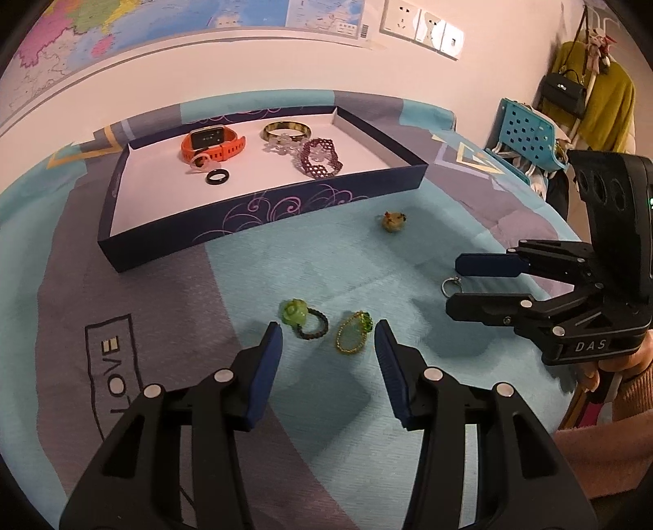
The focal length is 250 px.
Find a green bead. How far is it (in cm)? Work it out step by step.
Position in the image: (296, 312)
Edge pixels: (291, 326), (298, 299)
Span in pixels = √((298 − 291)² + (326 − 299)²) = 28 px
Actual span ≈ 1.5 cm
Distance = focal length × actual span ÷ span in pixels = 250 × 1.5 ÷ 28 = 13.4 cm
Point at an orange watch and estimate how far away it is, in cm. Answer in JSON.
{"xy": [225, 148], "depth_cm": 22.3}
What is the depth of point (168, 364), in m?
0.107
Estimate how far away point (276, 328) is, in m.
0.112
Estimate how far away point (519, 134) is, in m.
0.579
